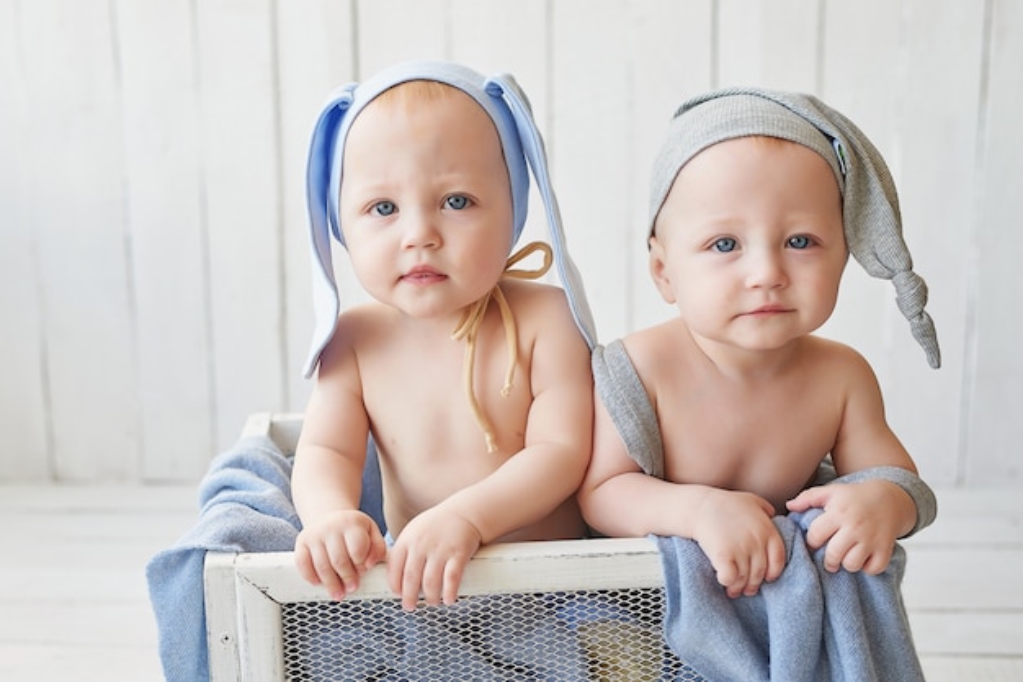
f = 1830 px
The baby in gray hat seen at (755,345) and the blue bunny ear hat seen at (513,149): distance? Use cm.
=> 25.1
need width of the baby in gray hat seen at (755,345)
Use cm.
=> 23.6
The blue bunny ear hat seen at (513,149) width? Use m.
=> 0.181
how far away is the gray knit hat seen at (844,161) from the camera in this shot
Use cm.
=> 126.2
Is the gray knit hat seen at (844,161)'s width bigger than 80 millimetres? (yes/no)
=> yes
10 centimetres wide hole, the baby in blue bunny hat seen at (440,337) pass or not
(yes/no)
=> no
